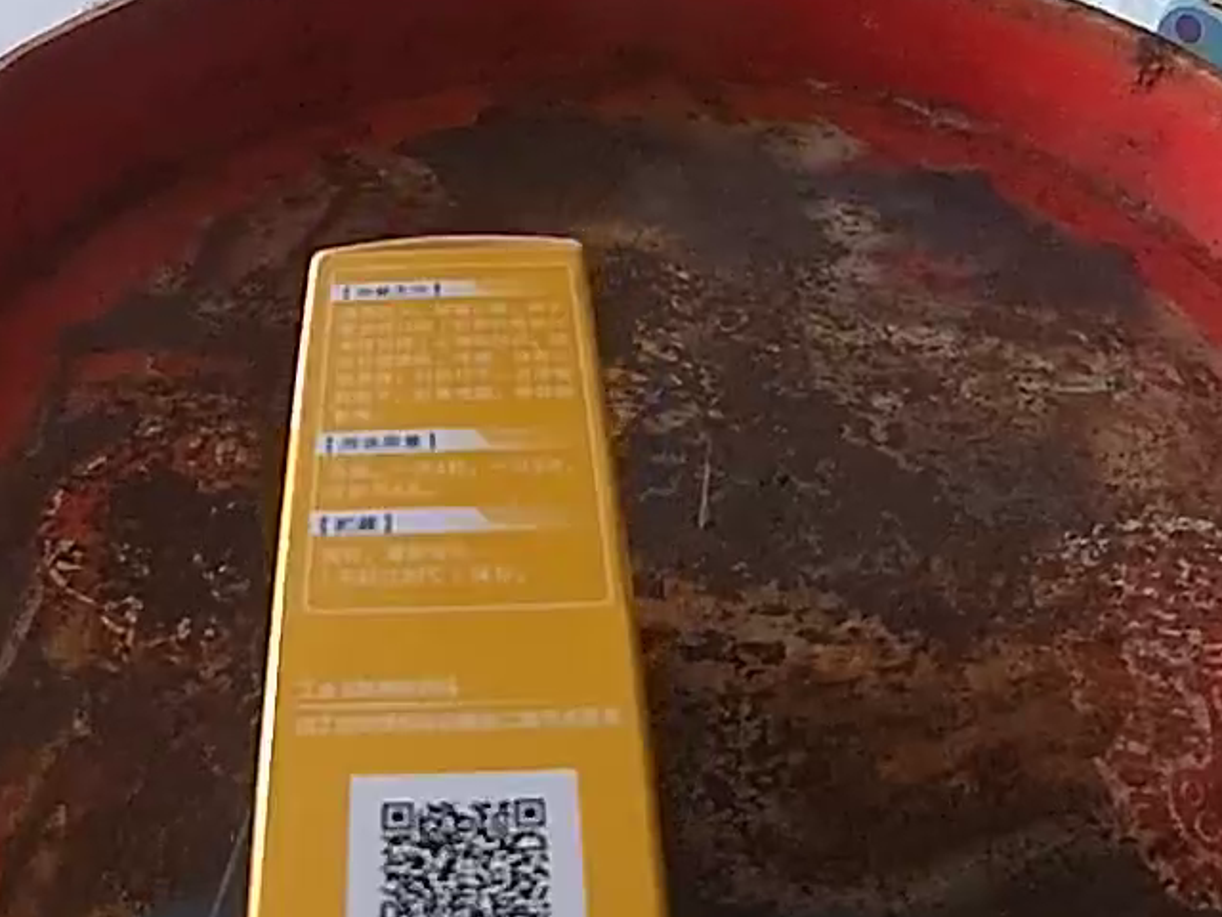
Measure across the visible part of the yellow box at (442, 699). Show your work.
Actual size ≈ 3.2 cm
Edge pixels: (262, 699), (646, 699)
Size in pixels = 646 - 262 = 384 px
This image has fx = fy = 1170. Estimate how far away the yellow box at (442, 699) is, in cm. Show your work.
Distance = focal length · actual size / size in pixels = 1170 · 3.2 / 384 = 9.8 cm
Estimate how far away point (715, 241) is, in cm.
22.7
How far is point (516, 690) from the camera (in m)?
0.096
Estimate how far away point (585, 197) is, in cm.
23.8
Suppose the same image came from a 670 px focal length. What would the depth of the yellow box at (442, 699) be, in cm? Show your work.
Distance = focal length · actual size / size in pixels = 670 · 3.2 / 384 = 5.6 cm
